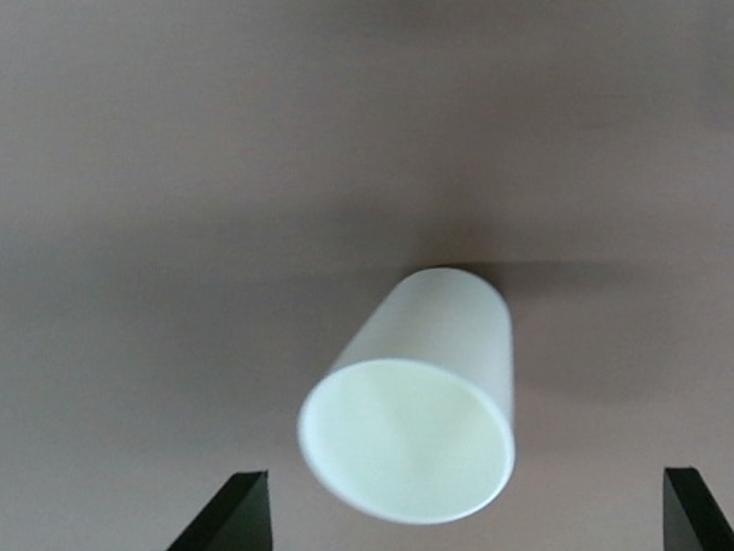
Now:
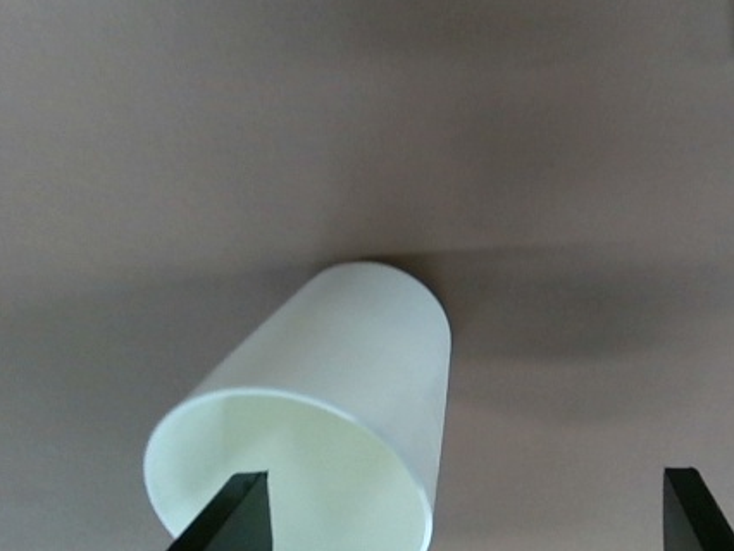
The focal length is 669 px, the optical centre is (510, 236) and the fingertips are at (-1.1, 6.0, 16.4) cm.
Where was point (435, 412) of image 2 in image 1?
[507, 386]
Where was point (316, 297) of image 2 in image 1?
[416, 295]
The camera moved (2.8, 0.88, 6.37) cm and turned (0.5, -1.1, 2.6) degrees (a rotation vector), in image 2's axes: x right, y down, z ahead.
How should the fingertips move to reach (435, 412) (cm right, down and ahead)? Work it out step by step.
In image 1: (507, 386)
Lens distortion: small
With the camera's turn undone = (507, 386) rotated by (-0.5, 1.1, -2.6) degrees = (527, 392)
Disparity in x = 527 - 435 = 92 px
Pixels from centre = 527 - 510 = 17 px
Depth = (focal length × move right - pixels from centre × move ahead) / disparity = (669 × 2.8 - 17 × 6.37) / 92 = (1873.2 - 108.29) / 92 = 1764.91 / 92 = 19.2 cm
Right of the camera = (x - centre x) × depth / focal length = (435 - 510) × 19.2 / 669 = -2.2 cm
Down from the camera = (y - centre y) × depth / focal length = (412 - 236) × 19.2 / 669 = 5.1 cm
From the fingertips = (right, down, depth) - fingertips = (-2.2, 5.1, 19.2) - (-1.1, 6.0, 16.4) = (-1.1, -0.9, 2.8) cm
Between the fingers? no
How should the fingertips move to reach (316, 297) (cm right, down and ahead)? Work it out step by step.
In image 1: (416, 295)
Lens distortion: small
With the camera's turn undone = (416, 295) rotated by (-0.5, 1.1, -2.6) degrees = (432, 305)
Disparity in x = 432 - 316 = 116 px
Pixels from centre = 432 - 510 = -78 px
Depth = (focal length × move right - pixels from centre × move ahead) / disparity = (669 × 2.8 - (-78) × 6.37) / 116 = (1873.2 - (-496.86)) / 116 = 2370.06 / 116 = 20.4 cm
Right of the camera = (x - centre x) × depth / focal length = (316 - 510) × 20.4 / 669 = -5.9 cm
Down from the camera = (y - centre y) × depth / focal length = (297 - 236) × 20.4 / 669 = 1.9 cm
From the fingertips = (right, down, depth) - fingertips = (-5.9, 1.9, 20.4) - (-1.1, 6.0, 16.4) = (-4.8, -4.1, 4.0) cm
Between the fingers? no
